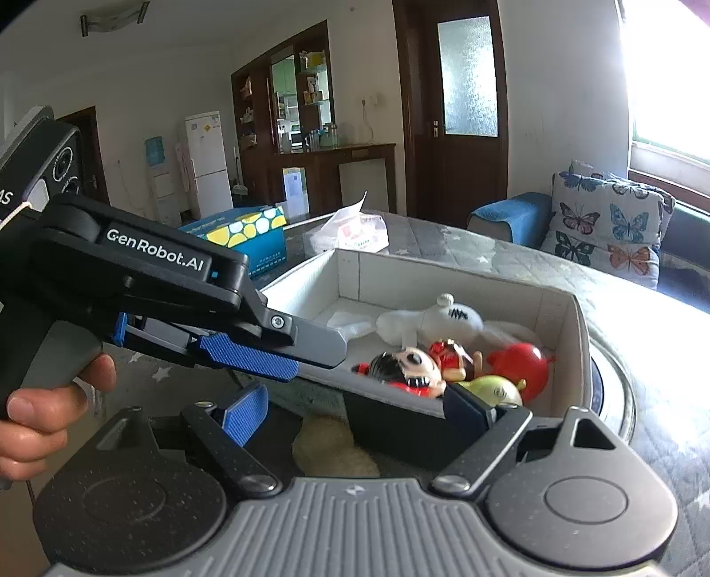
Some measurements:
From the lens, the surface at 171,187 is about 3.7 metres away.
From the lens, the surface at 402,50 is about 1.9 metres away.
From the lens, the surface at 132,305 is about 0.1 metres away.
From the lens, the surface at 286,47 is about 2.7 metres away.
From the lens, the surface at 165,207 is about 3.7 metres away.
